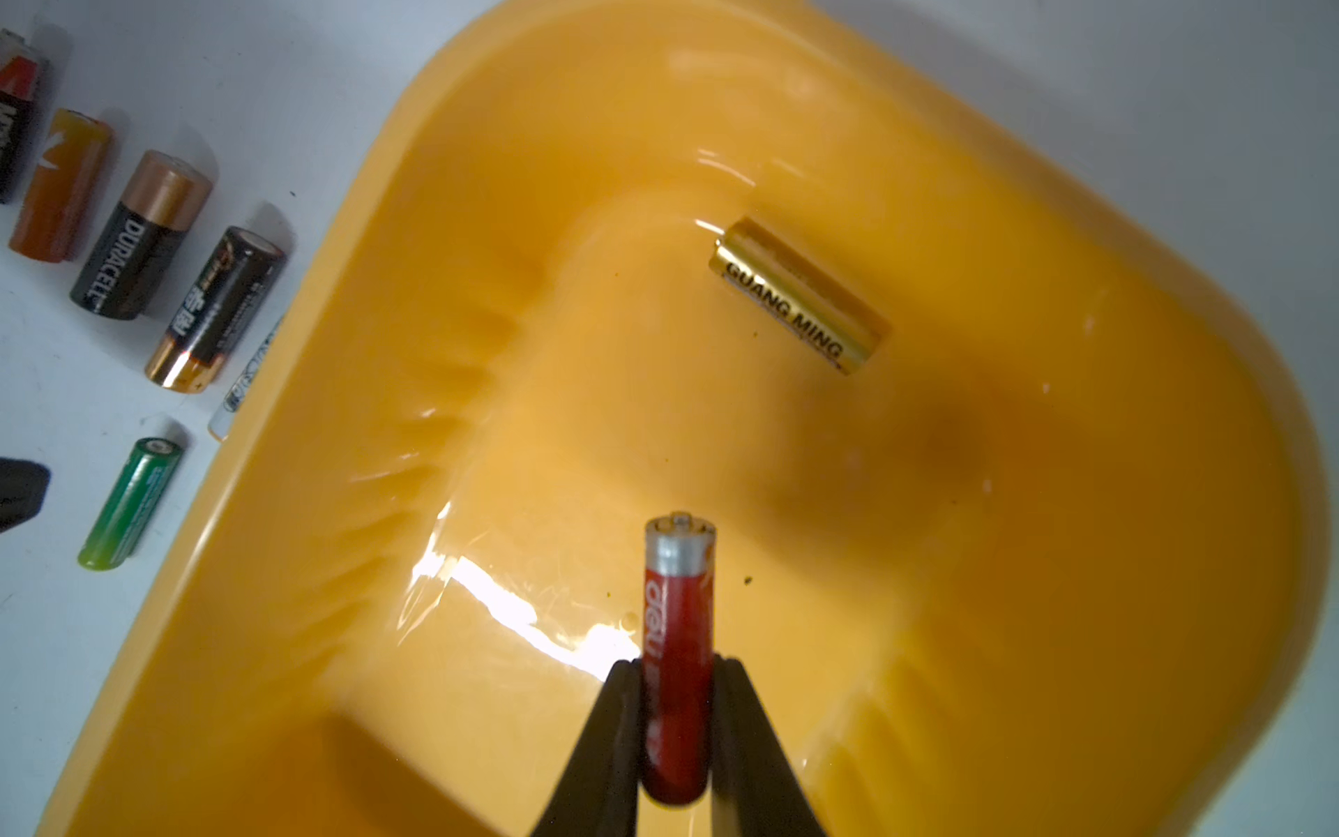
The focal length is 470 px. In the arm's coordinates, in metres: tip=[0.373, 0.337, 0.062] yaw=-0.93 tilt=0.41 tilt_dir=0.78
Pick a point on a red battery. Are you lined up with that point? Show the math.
Red battery: at (678, 622)
Where the gripper would land: (670, 684)
Offset right in the picture ~ 0.002 m
Offset up in the picture ~ 0.018 m
Picture right, in the arm's axes = (cos(yaw), sin(yaw)) = (cos(-0.93), sin(-0.93)) = (0.598, -0.802)
Picture up, in the arm's axes = (-sin(yaw), cos(yaw)) = (0.802, 0.598)
Move = offset right * picture right + offset up * picture up = 0.002 * (0.598, -0.802) + 0.018 * (0.802, 0.598) = (0.016, 0.009) m
Target = tip + move = (0.373, 0.337) + (0.016, 0.009) = (0.389, 0.346) m
Length of the move = sqrt(0.016**2 + 0.009**2) = 0.018 m
Lined up (within 0.02 m)? 0.018 < 0.02, so yes
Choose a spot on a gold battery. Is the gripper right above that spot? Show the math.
Gold battery: at (796, 294)
Where the gripper would land: (670, 684)
Offset right in the picture ~ 0.030 m
Offset up in the picture ~ 0.079 m
Picture right, in the arm's axes = (cos(yaw), sin(yaw)) = (cos(-0.93), sin(-0.93)) = (0.598, -0.802)
Picture up, in the arm's axes = (-sin(yaw), cos(yaw)) = (0.802, 0.598)
Move = offset right * picture right + offset up * picture up = 0.030 * (0.598, -0.802) + 0.079 * (0.802, 0.598) = (0.081, 0.023) m
Target = tip + move = (0.373, 0.337) + (0.081, 0.023) = (0.454, 0.360) m
Length of the move = sqrt(0.081**2 + 0.023**2) = 0.084 m
Lined up (within 0.02 m)? 0.084 >= 0.02, so no
